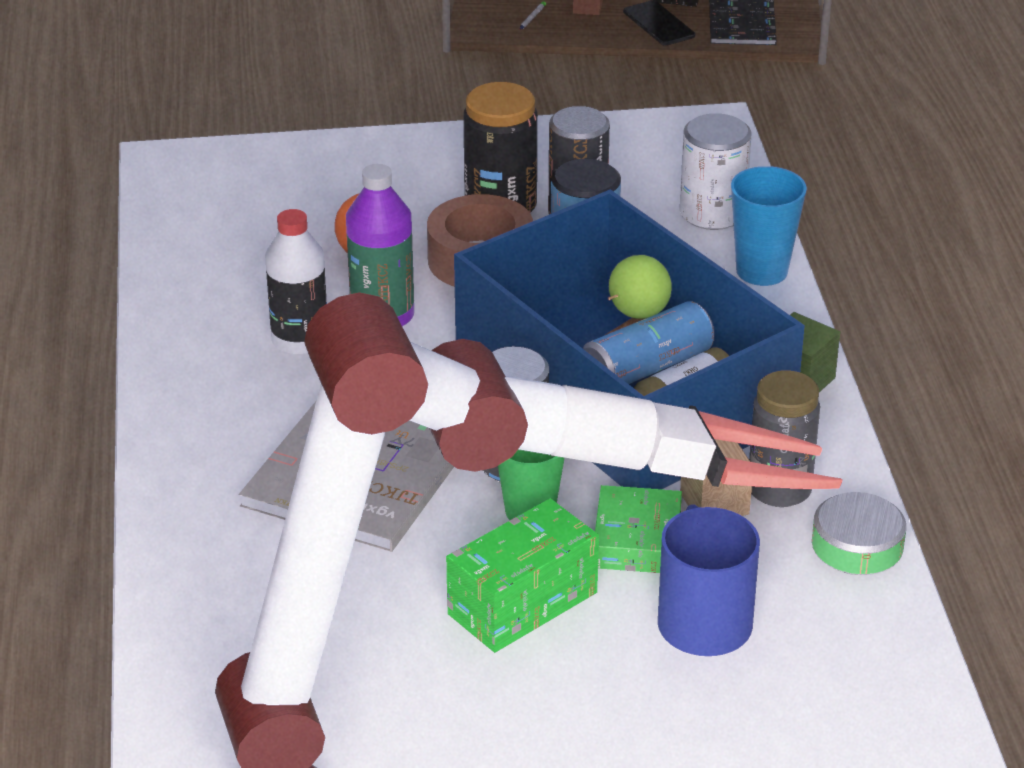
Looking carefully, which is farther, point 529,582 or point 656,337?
point 656,337

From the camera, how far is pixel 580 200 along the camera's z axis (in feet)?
8.183

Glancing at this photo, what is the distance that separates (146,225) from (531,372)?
61.7 centimetres

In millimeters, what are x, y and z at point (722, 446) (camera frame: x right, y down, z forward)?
(198, 59, 2232)

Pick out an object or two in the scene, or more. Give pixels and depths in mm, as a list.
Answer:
- box (633, 526): 2193 mm
- can (655, 342): 2325 mm

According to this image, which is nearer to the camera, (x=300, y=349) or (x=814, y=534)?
(x=814, y=534)

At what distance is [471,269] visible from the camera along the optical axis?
2366mm

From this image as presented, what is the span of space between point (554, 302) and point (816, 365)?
30.0cm

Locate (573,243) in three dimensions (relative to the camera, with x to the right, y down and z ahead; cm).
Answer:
(6.4, -14.6, 247.6)

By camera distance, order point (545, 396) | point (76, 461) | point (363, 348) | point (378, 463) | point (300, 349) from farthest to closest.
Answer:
point (76, 461)
point (300, 349)
point (378, 463)
point (545, 396)
point (363, 348)

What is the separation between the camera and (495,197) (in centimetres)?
259.7

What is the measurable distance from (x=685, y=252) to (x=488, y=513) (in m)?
0.354

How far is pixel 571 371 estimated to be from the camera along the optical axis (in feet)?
7.475

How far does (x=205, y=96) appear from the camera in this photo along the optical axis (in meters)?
4.205

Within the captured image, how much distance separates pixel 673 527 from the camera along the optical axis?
2095mm

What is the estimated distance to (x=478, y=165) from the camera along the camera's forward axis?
2.601 m

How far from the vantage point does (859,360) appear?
3588 millimetres

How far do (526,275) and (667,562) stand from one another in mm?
492
